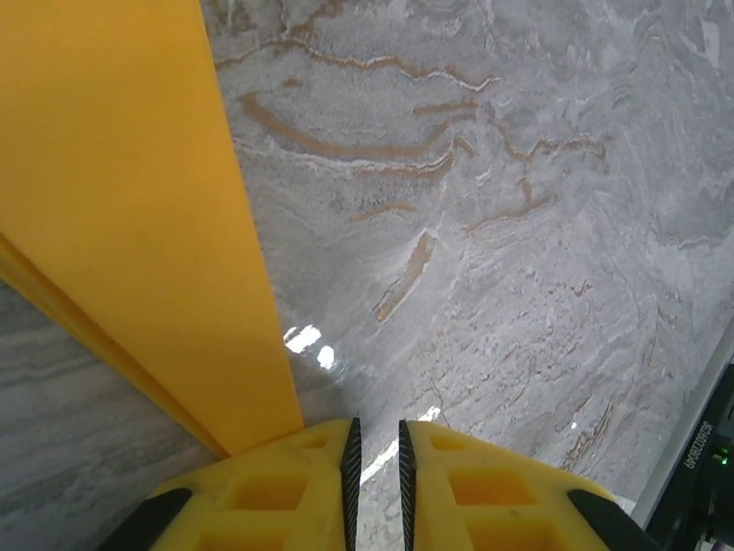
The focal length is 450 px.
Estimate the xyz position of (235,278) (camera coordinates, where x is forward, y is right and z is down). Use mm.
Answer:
(69, -21, 0)

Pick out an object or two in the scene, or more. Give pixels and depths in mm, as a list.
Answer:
- paper [114,206]: 56 mm

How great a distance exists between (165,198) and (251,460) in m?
0.04

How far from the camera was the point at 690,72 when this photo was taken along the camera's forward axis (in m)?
0.21

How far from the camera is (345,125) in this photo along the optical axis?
0.284 ft

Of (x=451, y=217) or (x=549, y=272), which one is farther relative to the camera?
(x=549, y=272)

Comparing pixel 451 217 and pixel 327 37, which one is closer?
pixel 327 37

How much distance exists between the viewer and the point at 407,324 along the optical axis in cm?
10.5

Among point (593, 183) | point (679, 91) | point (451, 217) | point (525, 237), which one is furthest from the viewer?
point (679, 91)

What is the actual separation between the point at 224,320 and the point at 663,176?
21.3 centimetres

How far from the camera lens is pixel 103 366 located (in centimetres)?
6.4

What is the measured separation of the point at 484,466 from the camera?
69mm

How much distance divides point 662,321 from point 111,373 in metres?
0.25

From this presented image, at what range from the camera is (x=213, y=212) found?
0.07m

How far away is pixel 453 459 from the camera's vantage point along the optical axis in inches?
2.80

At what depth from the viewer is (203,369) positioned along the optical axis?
0.07m

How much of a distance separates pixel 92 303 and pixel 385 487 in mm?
78

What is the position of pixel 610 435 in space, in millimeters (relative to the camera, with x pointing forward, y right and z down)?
(199, 106, 71)
